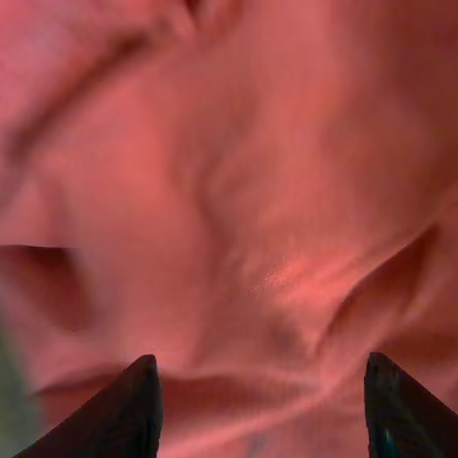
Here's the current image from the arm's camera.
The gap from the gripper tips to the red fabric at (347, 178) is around 3.3 inches.
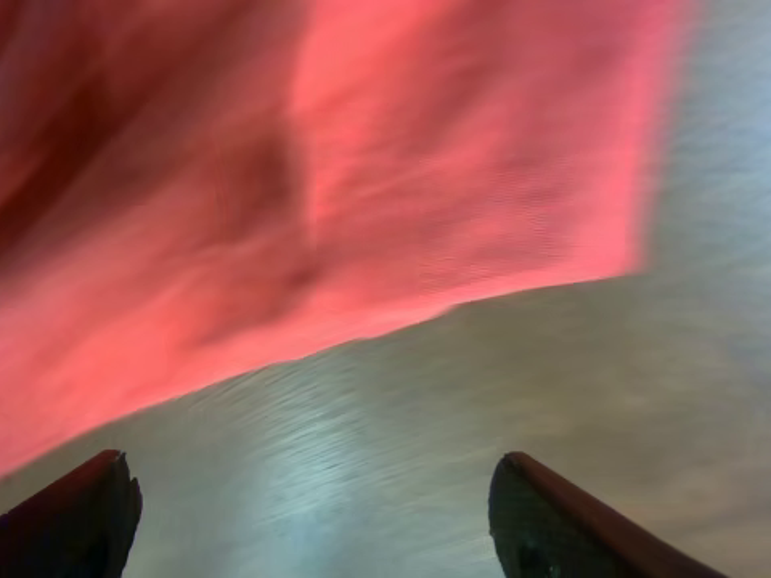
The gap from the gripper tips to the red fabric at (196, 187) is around 4.4 inches.
